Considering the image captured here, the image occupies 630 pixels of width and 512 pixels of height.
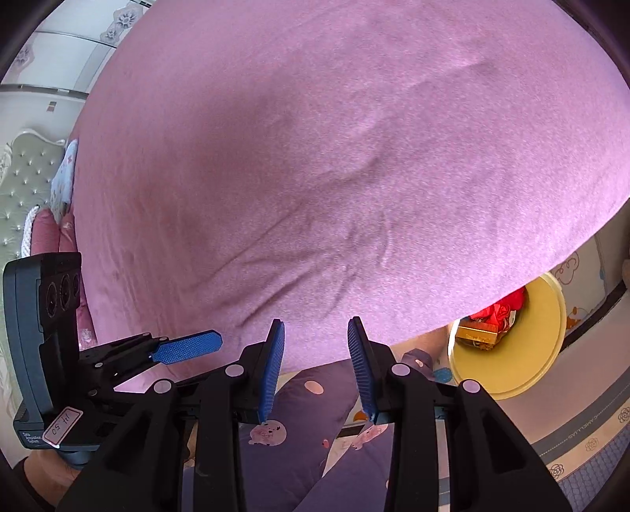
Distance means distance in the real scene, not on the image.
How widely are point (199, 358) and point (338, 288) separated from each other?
0.228m

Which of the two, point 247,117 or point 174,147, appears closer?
point 247,117

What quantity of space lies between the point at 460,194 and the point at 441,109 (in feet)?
0.243

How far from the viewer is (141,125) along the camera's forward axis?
1.145 feet

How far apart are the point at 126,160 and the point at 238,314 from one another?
457 millimetres

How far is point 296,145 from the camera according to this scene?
20.5cm

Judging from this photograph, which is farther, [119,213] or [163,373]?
[119,213]

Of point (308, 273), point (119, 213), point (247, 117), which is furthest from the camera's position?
point (119, 213)

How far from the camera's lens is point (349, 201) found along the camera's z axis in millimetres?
187

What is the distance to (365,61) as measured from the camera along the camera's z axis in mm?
166

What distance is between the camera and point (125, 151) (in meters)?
0.382

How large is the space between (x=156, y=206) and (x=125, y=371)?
0.281 meters

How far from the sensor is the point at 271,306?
0.717 ft

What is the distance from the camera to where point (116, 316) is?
1.485 feet

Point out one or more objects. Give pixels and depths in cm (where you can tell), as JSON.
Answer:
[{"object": "yellow bin", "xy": [528, 355]}, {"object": "gold box", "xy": [477, 335], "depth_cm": 49.6}, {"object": "red wrapper", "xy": [502, 307], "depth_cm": 46.1}, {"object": "patterned floor mat", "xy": [571, 437]}]

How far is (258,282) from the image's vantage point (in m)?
0.230

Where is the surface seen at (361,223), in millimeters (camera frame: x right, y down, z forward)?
(38, -32, 184)

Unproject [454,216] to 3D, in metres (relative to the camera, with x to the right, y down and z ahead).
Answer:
(0.104, -0.035, 0.153)
